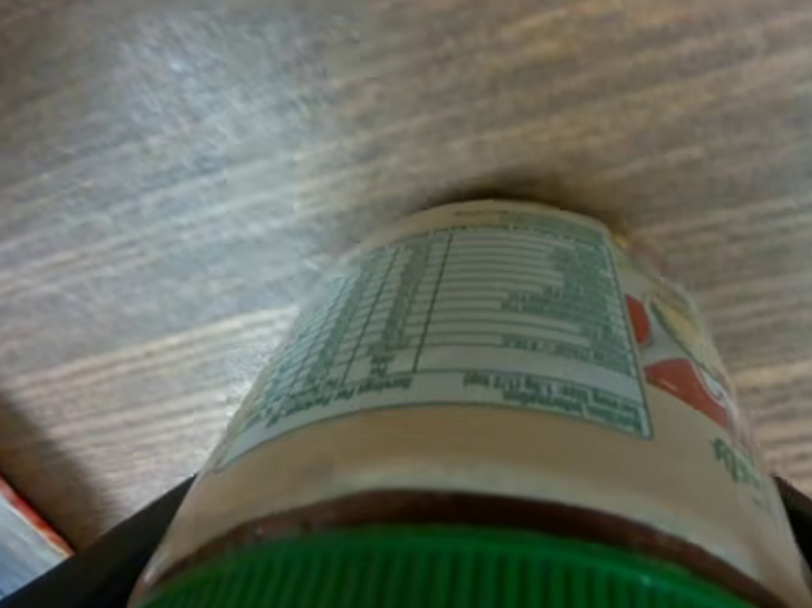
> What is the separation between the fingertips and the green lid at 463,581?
4.6 centimeters.
